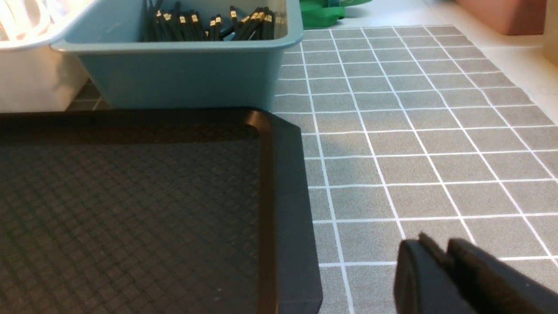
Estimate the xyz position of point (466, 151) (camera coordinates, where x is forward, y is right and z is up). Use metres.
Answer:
(0.361, 0.171, 0.005)

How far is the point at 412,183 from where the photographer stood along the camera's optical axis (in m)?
0.330

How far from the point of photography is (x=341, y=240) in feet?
0.943

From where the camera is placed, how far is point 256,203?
1.038 ft

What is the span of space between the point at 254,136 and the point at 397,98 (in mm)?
168

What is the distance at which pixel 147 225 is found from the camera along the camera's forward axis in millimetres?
303

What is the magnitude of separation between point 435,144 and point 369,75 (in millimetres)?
145

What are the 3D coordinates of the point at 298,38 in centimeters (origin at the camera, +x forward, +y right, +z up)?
(35.3, 1.7, 10.4)

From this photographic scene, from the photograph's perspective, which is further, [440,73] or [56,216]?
[440,73]

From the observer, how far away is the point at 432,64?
1.629 ft

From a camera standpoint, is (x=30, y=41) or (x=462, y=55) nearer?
(x=30, y=41)

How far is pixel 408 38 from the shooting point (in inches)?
21.95

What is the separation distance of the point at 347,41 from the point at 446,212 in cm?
32.9

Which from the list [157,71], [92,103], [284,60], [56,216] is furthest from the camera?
[284,60]

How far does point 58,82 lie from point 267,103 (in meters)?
0.211

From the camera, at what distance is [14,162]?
36.7cm

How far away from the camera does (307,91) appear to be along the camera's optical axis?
456 mm

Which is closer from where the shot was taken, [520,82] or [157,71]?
[157,71]

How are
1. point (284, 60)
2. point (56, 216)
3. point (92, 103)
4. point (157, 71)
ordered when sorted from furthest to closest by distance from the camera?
point (284, 60) > point (92, 103) > point (157, 71) > point (56, 216)

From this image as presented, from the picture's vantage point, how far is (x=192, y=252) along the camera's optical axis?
0.924ft

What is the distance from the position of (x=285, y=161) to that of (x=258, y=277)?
0.096 meters

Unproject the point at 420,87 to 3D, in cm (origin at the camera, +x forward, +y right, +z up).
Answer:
(45.4, 16.1, 7.9)

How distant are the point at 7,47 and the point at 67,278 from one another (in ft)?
0.703
